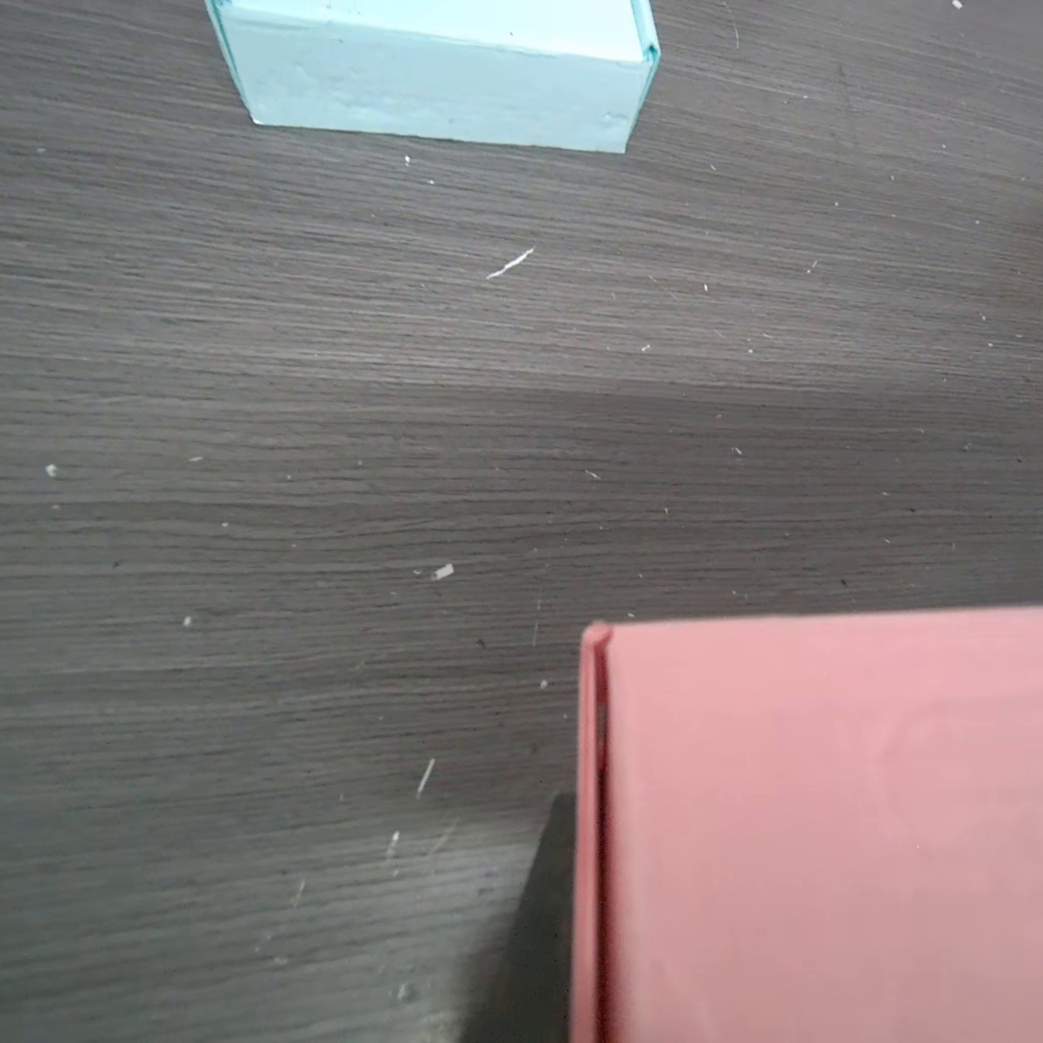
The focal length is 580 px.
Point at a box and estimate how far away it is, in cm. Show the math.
Position in the image: (472, 70)
Edges: (232, 76), (652, 76)
Span in the image = 652 - 232 = 420 px
Real span ≈ 15.1 cm
Depth = focal length × real span / span in the image = 580 × 15.1 / 420 = 20.9 cm
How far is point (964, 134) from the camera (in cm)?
32.9
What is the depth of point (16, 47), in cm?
20.2
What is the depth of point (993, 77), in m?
0.354
